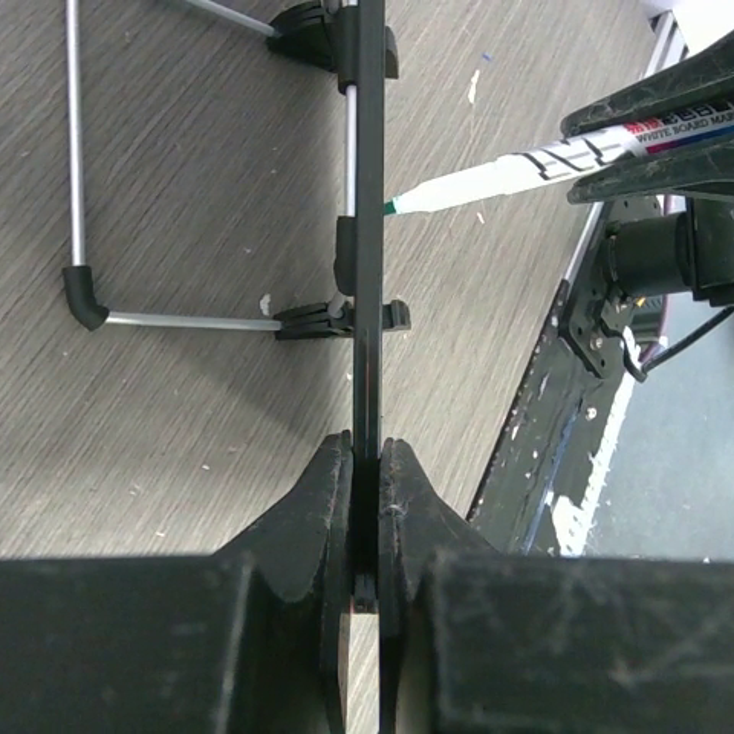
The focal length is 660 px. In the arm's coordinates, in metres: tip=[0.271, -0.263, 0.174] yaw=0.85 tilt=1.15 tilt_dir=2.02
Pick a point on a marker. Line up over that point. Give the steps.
Marker: at (569, 159)
Spot straight below the gripper: (106, 451)
Gap right in the image ~ 0.047 m
Gap up in the image ~ 0.074 m
Image right, in the arm's axes = (cos(yaw), sin(yaw)) = (cos(0.85), sin(0.85)) = (0.660, 0.751)
Image up, in the arm's axes = (-sin(yaw), cos(yaw)) = (-0.751, 0.660)
Move = gap right * image right + gap up * image up = 0.047 * (0.660, 0.751) + 0.074 * (-0.751, 0.660) = (-0.025, 0.084) m
Target = tip + move = (0.271, -0.263) + (-0.025, 0.084) = (0.246, -0.179) m
Length of the move = sqrt((-0.025)**2 + 0.084**2) = 0.088 m
Lined up before moving (within 0.02 m)? 0.088 >= 0.02, so no
